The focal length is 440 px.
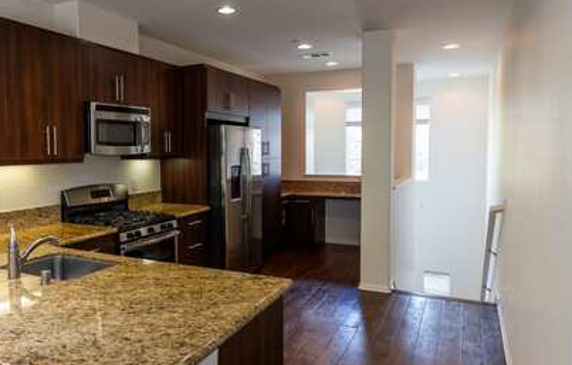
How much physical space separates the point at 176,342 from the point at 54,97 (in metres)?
2.37

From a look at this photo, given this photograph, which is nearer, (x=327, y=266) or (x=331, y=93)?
(x=327, y=266)

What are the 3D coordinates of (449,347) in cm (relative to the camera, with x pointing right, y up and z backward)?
(118, -121, -349)

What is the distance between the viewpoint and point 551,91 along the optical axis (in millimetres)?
1934

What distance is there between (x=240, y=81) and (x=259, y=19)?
4.12 feet

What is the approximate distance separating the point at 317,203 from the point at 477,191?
285cm

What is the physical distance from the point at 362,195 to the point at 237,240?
1386 mm

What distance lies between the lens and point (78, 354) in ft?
3.80

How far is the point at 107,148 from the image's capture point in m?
3.32

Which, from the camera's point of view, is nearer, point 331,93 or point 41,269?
point 41,269

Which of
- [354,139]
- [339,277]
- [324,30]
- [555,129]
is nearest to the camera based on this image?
[555,129]

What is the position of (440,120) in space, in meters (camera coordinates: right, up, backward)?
(2.60, 1.07, -8.02)

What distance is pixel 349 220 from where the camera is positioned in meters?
7.03

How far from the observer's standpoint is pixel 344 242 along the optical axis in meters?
7.07

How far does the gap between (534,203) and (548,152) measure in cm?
42

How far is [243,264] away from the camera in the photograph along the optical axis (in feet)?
16.1

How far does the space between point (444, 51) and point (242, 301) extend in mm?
4999

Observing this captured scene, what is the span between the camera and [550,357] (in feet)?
6.08

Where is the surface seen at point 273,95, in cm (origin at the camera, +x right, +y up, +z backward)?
(-20, 119, -611)

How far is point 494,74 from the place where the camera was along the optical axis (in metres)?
6.25

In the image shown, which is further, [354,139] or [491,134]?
[354,139]

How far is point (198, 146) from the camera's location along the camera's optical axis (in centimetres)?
442

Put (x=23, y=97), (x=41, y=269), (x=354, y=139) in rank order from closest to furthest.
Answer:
(x=41, y=269) → (x=23, y=97) → (x=354, y=139)
